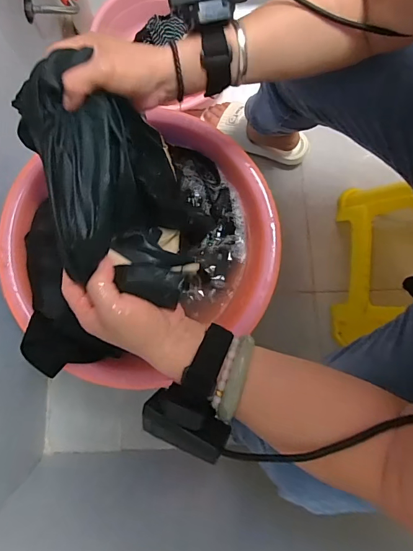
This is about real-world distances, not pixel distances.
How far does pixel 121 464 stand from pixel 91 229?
1.567 ft

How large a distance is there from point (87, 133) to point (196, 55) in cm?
11.6

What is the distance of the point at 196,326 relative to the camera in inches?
14.12

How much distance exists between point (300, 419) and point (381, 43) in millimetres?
314

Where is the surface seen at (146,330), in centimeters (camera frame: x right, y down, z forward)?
(-5.0, 3.9, 32.6)

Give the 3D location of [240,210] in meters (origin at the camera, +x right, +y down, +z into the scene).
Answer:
(0.047, -0.098, 0.540)

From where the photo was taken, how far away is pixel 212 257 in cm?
54.7

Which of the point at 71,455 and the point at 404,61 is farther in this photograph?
the point at 71,455

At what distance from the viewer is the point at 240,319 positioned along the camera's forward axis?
50.5 centimetres

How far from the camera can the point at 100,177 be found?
304 mm

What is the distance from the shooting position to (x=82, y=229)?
303 mm

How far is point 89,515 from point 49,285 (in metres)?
0.312

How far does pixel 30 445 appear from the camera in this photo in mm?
715

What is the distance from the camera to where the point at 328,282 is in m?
0.822

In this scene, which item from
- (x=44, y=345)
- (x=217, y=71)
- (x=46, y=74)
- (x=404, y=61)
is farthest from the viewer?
(x=44, y=345)

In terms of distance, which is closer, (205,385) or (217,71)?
(217,71)

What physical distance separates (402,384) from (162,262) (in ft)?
0.819

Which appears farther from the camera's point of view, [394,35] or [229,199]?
[229,199]

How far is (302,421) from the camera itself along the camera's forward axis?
32.2 centimetres

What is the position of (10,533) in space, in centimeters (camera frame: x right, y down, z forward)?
(-24.5, 30.6, 53.8)

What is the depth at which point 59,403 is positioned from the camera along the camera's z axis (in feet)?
2.532

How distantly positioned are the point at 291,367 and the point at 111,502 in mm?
377

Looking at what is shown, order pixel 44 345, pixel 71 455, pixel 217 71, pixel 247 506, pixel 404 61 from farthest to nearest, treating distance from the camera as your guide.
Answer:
1. pixel 71 455
2. pixel 247 506
3. pixel 44 345
4. pixel 404 61
5. pixel 217 71
